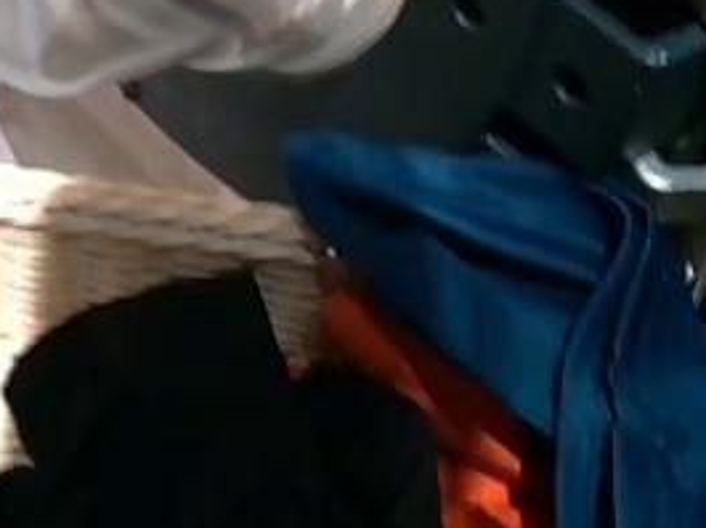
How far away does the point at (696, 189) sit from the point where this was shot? ~241 millimeters.
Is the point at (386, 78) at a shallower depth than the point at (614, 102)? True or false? False.
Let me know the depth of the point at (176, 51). ~256 millimeters.
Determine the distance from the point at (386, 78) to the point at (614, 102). ~63 millimeters.
